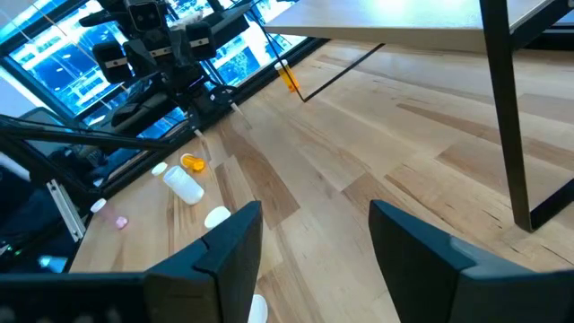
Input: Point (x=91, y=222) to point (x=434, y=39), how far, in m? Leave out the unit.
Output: 0.744
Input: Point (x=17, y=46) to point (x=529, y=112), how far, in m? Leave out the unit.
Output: 3.787
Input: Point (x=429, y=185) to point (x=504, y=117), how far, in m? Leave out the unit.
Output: 0.130
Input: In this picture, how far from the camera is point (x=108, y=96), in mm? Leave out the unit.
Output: 3169
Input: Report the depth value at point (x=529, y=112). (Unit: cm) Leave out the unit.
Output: 27.6
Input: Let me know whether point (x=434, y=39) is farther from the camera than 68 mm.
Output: Yes.
